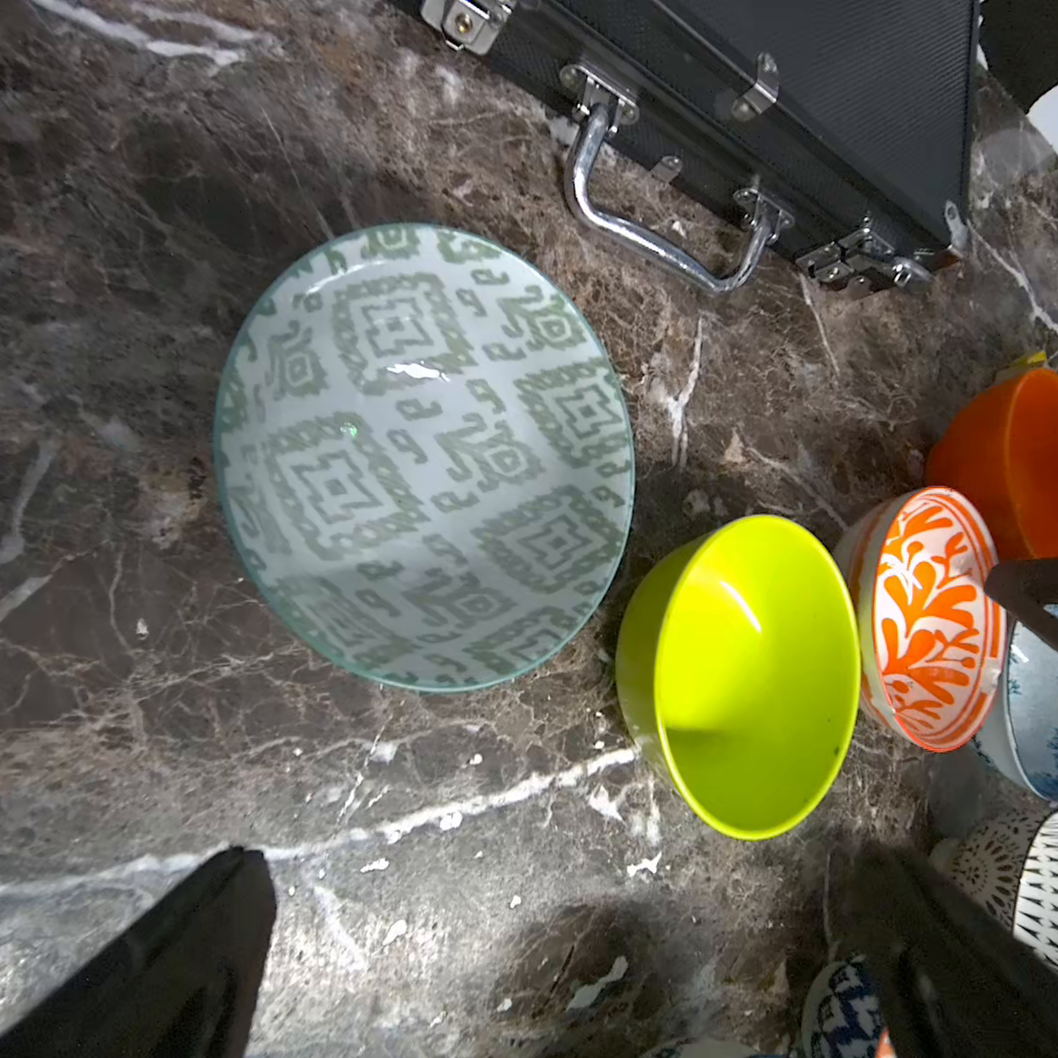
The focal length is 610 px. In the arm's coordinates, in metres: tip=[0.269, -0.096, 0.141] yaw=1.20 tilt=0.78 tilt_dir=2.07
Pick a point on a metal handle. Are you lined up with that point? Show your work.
Metal handle: pixel (599, 107)
Spot straight below the gripper: (359, 727)
Error right in the picture ≈ 0.077 m
Error up in the picture ≈ 0.214 m
Picture right, in the arm's axes = (cos(yaw), sin(yaw)) = (cos(1.20), sin(1.20)) = (0.362, 0.932)
Picture up, in the arm's axes = (-sin(yaw), cos(yaw)) = (-0.932, 0.362)
Move = error right · picture right + error up · picture up = 0.077 · (0.362, 0.932) + 0.214 · (-0.932, 0.362) = (-0.172, 0.149) m
Goal = tip + move = (0.269, -0.096) + (-0.172, 0.149) = (0.097, 0.053) m
Length of the move = √((-0.172)² + 0.149²) = 0.228 m
Lined up (within 0.02 m)? 0.228 ≥ 0.02, so no
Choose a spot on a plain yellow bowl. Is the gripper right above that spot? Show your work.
Plain yellow bowl: pixel (738, 664)
Spot straight below the gripper: (359, 727)
Error right in the picture ≈ 0.166 m
Error up in the picture ≈ 0.010 m
Picture right, in the arm's axes = (cos(yaw), sin(yaw)) = (cos(1.20), sin(1.20)) = (0.362, 0.932)
Picture up, in the arm's axes = (-sin(yaw), cos(yaw)) = (-0.932, 0.362)
Move = error right · picture right + error up · picture up = 0.166 · (0.362, 0.932) + 0.010 · (-0.932, 0.362) = (0.051, 0.158) m
Goal = tip + move = (0.269, -0.096) + (0.051, 0.158) = (0.320, 0.062) m
Length of the move = √(0.051² + 0.158²) = 0.166 m
Lined up (within 0.02 m)? 0.166 ≥ 0.02, so no
